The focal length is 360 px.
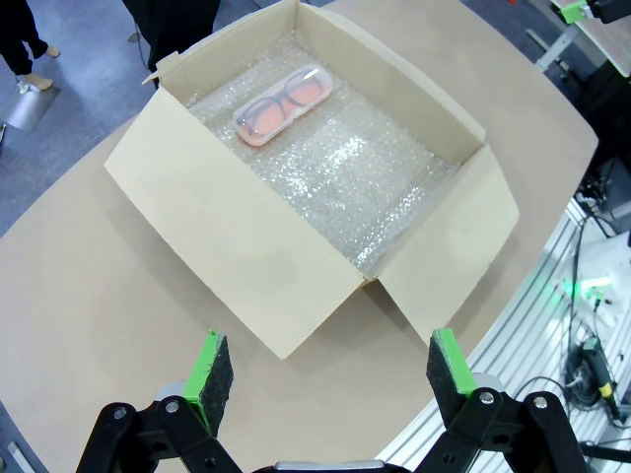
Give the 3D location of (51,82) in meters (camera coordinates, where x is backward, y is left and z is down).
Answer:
(-1.429, 1.435, -0.870)

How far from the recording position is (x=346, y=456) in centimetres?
39.8

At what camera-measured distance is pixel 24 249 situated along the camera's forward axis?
40.4 centimetres

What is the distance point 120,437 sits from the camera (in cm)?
7.5

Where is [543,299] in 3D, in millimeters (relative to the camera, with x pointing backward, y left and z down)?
(-660, -495, 124)

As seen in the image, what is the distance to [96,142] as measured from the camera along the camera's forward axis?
1396mm

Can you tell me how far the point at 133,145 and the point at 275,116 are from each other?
7.75 inches

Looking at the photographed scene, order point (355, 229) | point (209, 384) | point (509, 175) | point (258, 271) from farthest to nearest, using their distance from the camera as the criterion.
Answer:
1. point (509, 175)
2. point (355, 229)
3. point (258, 271)
4. point (209, 384)

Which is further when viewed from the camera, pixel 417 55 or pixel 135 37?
pixel 135 37

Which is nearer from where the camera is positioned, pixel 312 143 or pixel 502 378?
pixel 312 143

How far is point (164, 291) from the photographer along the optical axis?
424 millimetres

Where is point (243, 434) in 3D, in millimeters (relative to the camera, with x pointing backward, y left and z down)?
(-391, 89, 236)

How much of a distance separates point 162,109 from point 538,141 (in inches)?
25.55

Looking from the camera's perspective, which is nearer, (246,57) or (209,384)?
(209,384)

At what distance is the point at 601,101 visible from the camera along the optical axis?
52.00 inches

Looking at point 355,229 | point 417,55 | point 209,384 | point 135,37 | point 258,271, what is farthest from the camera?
point 135,37

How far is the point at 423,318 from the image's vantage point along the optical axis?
15.10 inches

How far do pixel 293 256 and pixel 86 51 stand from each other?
2.055 m

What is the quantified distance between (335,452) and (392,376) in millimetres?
124

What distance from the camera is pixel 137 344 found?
40.1 cm

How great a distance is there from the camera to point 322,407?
41.3 centimetres

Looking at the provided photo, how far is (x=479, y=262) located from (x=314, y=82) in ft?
1.139

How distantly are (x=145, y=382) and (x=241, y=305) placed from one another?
17.0 centimetres
